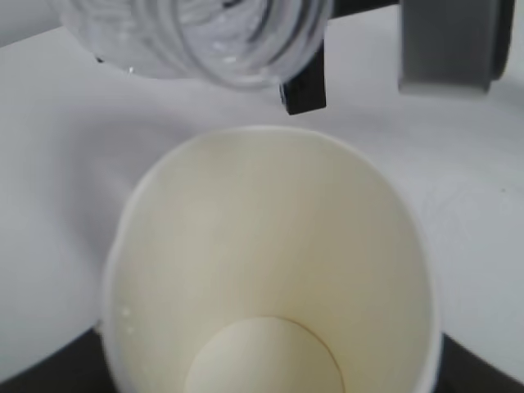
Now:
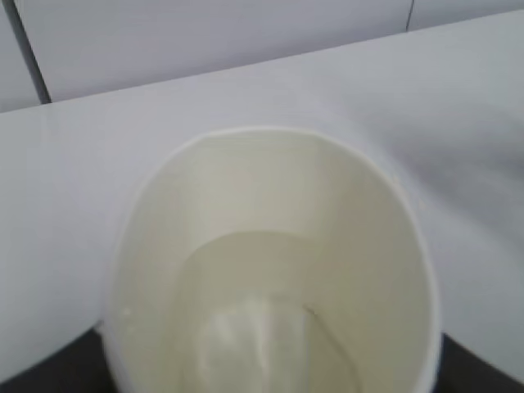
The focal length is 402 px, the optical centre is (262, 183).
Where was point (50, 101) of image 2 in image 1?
out of view
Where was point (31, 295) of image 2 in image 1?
out of view
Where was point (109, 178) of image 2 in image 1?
out of view
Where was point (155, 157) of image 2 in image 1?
out of view
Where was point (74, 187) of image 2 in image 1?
out of view
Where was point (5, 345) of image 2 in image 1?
out of view
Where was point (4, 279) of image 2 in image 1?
out of view
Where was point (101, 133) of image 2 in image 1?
out of view
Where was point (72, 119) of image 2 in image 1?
out of view
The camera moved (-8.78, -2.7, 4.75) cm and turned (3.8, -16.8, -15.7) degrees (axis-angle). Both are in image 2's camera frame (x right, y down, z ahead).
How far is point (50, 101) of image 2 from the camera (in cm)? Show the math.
Match in image 1: out of view, so can't triangulate
Depth by eye ≈ 34.2 cm
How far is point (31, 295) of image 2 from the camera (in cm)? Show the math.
Match in image 1: out of view, so can't triangulate
Depth by eye ≈ 19.9 cm
